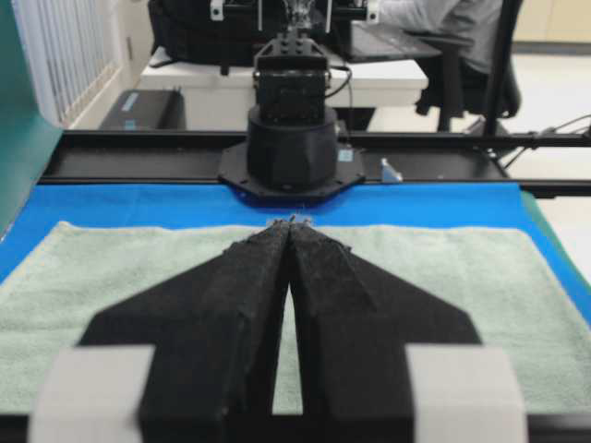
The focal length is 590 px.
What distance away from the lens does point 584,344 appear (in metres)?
0.089
